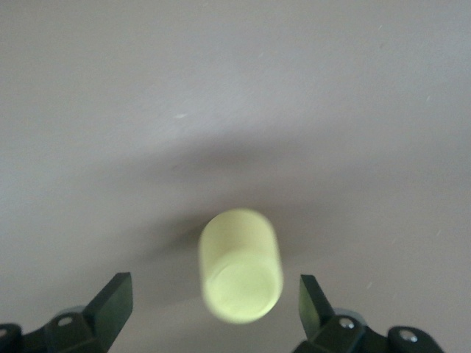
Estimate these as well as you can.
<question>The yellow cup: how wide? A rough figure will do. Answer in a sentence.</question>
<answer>It's about 6 centimetres across.</answer>
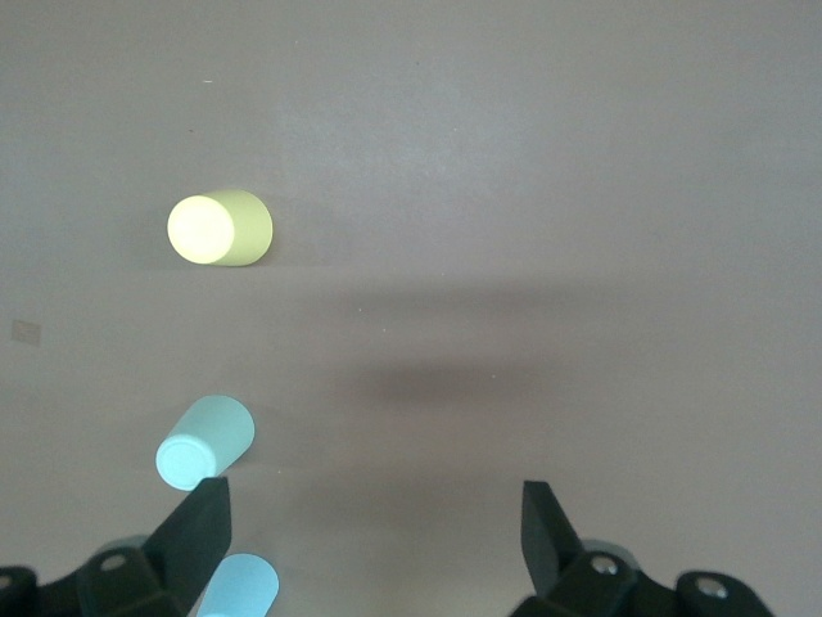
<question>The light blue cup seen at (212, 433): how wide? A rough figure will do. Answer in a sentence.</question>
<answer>It's about 6 centimetres across.</answer>
